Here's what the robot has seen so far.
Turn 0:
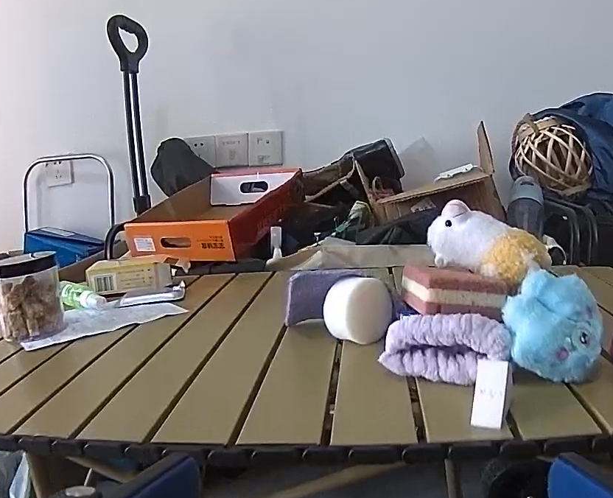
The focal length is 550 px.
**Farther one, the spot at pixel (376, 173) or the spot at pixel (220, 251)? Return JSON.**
{"answer": "spot at pixel (376, 173)"}

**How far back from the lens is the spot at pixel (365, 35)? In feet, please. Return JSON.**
{"answer_ft": 4.4}

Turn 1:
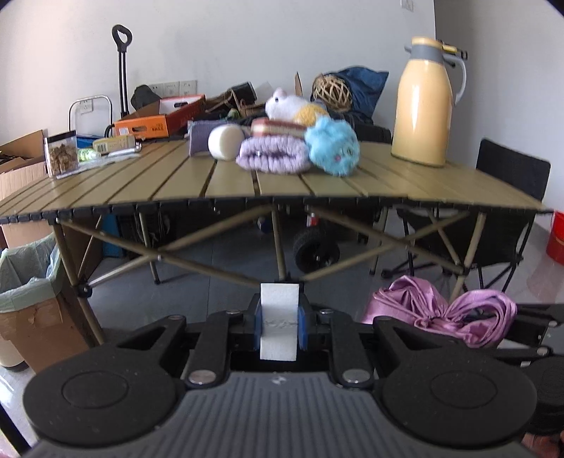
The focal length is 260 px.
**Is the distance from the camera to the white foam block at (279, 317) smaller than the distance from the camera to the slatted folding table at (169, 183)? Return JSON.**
{"answer": true}

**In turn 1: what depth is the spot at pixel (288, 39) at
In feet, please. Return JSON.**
{"answer_ft": 3.5}

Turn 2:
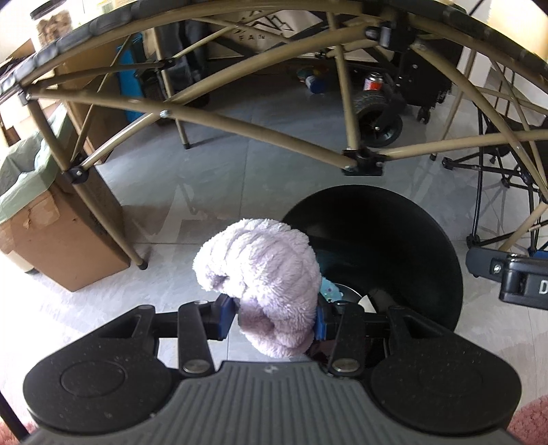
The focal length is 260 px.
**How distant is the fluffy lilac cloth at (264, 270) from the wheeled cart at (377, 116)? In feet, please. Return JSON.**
{"answer_ft": 2.4}

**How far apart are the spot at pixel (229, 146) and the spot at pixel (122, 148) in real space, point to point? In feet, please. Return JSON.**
{"answer_ft": 1.4}

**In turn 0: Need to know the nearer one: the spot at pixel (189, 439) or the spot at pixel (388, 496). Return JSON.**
{"answer": "spot at pixel (189, 439)"}

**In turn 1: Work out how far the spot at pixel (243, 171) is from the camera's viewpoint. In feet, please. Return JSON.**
{"answer_ft": 1.2}

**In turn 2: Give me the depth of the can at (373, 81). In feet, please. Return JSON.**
{"answer_ft": 2.3}

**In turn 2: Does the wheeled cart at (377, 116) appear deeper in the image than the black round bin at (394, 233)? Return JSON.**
{"answer": true}

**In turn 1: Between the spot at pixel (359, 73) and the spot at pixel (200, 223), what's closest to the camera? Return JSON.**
{"answer": "spot at pixel (359, 73)"}

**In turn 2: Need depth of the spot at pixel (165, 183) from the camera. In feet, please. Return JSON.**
{"answer_ft": 2.2}

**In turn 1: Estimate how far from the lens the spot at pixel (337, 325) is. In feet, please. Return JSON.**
{"answer_ft": 0.3}

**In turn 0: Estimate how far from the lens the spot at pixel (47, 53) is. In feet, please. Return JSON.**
{"answer_ft": 4.6}

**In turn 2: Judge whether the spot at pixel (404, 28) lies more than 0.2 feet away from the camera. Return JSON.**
{"answer": true}

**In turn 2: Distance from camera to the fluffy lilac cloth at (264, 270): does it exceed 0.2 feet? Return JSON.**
{"answer": true}

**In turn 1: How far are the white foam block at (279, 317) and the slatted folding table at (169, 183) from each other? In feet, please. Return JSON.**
{"answer_ft": 0.8}

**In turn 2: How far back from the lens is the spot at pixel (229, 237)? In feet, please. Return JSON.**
{"answer_ft": 0.4}

